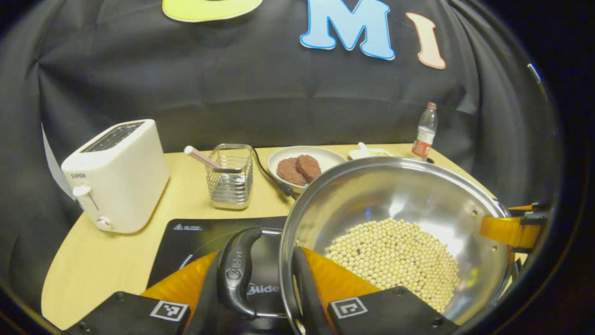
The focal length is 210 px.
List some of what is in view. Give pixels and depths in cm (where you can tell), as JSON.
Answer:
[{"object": "black induction cooktop", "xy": [195, 237], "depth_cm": 24.8}, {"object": "steel pot", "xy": [407, 199], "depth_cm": 25.7}, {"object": "white toaster", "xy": [119, 174], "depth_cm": 22.6}, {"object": "wire basket", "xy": [230, 177]}]

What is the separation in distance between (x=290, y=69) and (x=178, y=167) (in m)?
0.464

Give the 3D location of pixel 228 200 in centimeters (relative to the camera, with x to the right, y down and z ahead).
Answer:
(-13.5, 7.6, 37.8)

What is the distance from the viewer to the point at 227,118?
1.837ft

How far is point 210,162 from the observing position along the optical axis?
32.6 cm

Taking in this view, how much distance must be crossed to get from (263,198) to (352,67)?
539mm

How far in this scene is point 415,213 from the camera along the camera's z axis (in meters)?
0.253

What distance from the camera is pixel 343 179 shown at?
0.225m

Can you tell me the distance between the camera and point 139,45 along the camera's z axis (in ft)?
1.106

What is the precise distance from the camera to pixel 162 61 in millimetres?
397

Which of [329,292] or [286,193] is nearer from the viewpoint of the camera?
[329,292]

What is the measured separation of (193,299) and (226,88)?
0.572 m

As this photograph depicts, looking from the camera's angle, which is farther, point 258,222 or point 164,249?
point 258,222

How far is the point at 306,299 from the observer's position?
8.2 centimetres

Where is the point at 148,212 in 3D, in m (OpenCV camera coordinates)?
(-0.289, 0.106, 0.310)

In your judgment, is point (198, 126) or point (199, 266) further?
point (198, 126)

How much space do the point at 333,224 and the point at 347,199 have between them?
3.6 centimetres

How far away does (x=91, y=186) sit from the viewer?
0.189 meters
